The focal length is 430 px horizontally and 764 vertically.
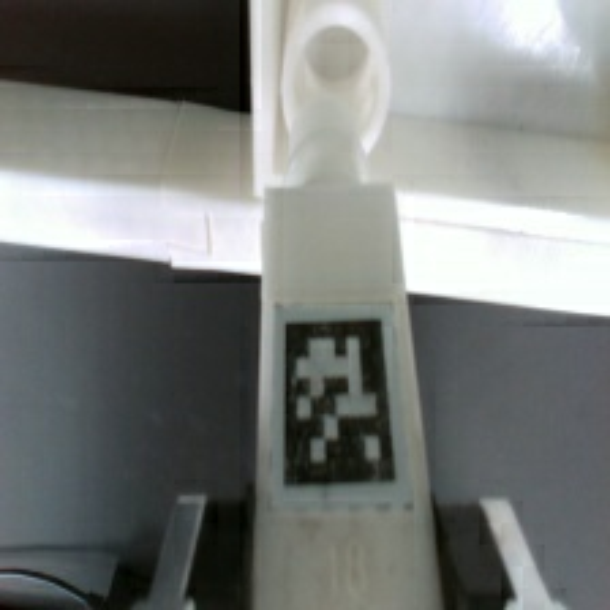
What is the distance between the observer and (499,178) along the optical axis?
0.501 ft

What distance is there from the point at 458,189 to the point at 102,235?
12.9 cm

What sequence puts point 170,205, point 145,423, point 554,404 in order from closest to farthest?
point 170,205 < point 554,404 < point 145,423

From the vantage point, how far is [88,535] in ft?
1.116

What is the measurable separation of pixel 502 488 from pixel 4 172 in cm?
28.6

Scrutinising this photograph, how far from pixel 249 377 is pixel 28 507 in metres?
0.207

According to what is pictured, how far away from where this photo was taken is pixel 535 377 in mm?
234

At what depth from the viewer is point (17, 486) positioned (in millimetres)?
313

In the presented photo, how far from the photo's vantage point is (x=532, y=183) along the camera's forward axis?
0.502 feet

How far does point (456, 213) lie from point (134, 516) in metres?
0.274

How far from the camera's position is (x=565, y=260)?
157 mm

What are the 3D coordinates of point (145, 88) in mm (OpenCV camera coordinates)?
(-64, -46, 168)

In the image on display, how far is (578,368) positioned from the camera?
0.229 m

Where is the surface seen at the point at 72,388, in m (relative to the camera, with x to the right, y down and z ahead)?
(-0.141, 0.029, 0.257)

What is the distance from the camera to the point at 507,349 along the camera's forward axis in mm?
225

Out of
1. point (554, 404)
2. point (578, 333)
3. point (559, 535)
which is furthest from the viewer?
point (559, 535)

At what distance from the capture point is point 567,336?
0.219m

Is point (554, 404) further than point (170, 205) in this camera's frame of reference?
Yes

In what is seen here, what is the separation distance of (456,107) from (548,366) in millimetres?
115

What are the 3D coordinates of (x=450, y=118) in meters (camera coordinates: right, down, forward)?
(0.054, -0.039, 0.165)

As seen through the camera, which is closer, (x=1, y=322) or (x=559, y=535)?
(x=1, y=322)

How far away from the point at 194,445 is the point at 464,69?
0.204 m

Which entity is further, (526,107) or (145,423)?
(145,423)
